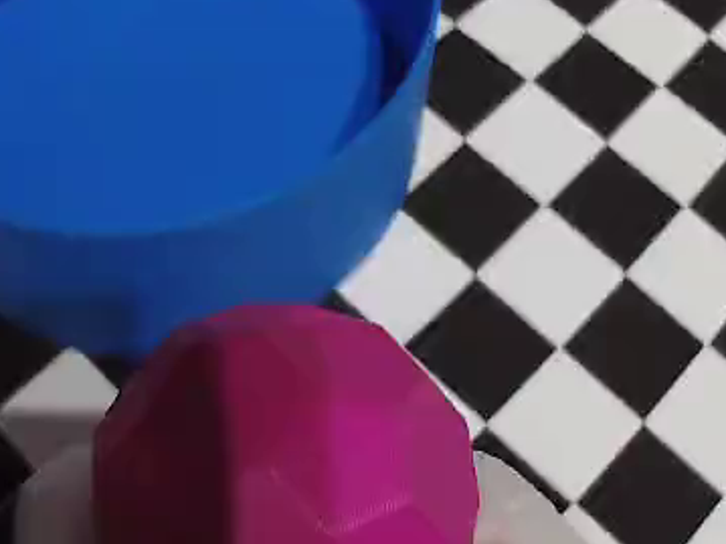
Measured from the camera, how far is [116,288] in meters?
0.16

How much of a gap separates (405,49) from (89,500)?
4.97 inches

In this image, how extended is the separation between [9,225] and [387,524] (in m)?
0.09

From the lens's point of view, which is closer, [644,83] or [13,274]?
[13,274]

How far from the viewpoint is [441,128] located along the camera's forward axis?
0.21 metres

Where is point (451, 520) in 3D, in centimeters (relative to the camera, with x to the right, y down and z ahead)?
(0.8, 2.2, 9.8)

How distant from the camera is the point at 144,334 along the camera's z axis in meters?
0.18

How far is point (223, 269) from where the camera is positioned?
0.17m

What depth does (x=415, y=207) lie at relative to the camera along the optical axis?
0.668 ft

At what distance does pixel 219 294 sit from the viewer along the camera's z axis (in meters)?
0.17

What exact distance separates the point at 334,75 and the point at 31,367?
0.08 metres

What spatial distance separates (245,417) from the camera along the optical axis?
0.306 feet

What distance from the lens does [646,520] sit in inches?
6.98

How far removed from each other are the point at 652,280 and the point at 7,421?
118 millimetres

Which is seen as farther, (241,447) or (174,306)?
(174,306)

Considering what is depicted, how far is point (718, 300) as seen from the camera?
0.647ft

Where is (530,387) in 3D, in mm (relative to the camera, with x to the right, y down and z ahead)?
(29, 20, 188)

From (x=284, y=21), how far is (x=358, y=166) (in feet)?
0.22

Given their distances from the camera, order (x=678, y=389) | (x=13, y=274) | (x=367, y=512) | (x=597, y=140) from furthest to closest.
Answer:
1. (x=597, y=140)
2. (x=678, y=389)
3. (x=13, y=274)
4. (x=367, y=512)

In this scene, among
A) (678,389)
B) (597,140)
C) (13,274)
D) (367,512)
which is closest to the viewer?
(367,512)

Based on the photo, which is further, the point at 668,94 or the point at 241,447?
the point at 668,94

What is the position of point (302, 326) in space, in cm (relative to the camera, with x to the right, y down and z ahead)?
(-0.6, 0.5, 10.3)

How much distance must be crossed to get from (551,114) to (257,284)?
75 millimetres
